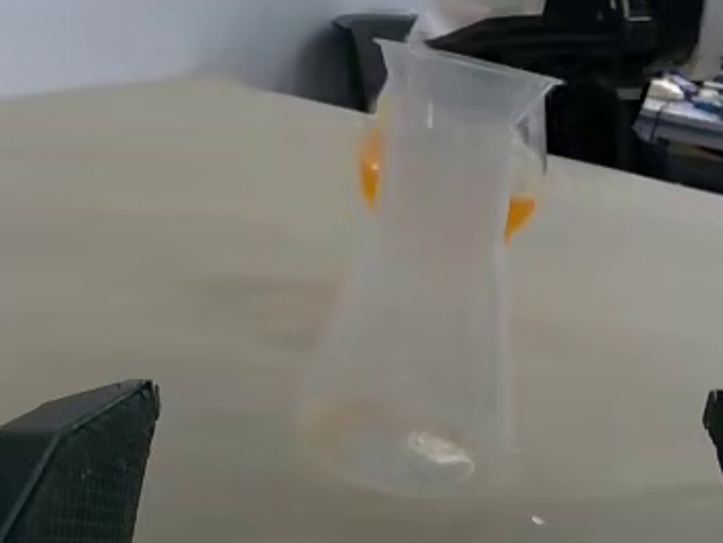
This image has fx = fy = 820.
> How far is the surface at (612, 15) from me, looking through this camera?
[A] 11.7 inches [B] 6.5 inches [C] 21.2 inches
[A] 11.7 inches
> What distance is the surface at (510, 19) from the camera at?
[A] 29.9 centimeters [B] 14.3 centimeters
[A] 29.9 centimeters
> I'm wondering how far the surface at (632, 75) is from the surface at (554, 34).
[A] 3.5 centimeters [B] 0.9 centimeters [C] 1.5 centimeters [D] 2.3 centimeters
[A] 3.5 centimeters
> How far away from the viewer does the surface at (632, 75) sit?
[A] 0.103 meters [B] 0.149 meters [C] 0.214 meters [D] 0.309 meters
[D] 0.309 meters
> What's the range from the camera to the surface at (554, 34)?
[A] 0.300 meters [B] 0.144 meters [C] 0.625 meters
[A] 0.300 meters
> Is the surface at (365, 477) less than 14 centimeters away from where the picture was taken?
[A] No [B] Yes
[A] No
